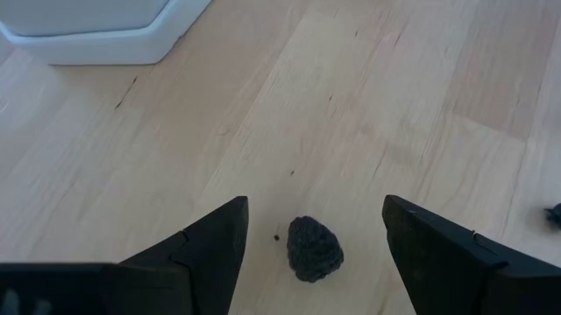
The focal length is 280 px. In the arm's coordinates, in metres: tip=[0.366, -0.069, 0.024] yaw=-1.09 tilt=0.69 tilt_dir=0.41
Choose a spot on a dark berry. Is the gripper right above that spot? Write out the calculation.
Dark berry: at (315, 249)
Going straight down, the gripper lands at: (302, 218)
Error right in the image ≈ 0.004 m
Error up in the image ≈ -0.014 m
Image right, in the arm's axes = (cos(yaw), sin(yaw)) = (cos(-1.09), sin(-1.09)) = (0.462, -0.887)
Image up, in the arm's axes = (-sin(yaw), cos(yaw)) = (0.887, 0.462)
Move = error right * image right + error up * image up = 0.004 * (0.462, -0.887) + (-0.014) * (0.887, 0.462) = (-0.011, -0.010) m
New position = tip + move = (0.366, -0.069) + (-0.011, -0.010) = (0.355, -0.079) m
Distance to move = sqrt((-0.011)^2 + (-0.010)^2) = 0.015 m
Lined up (within 0.02 m)? 0.015 < 0.02, so yes
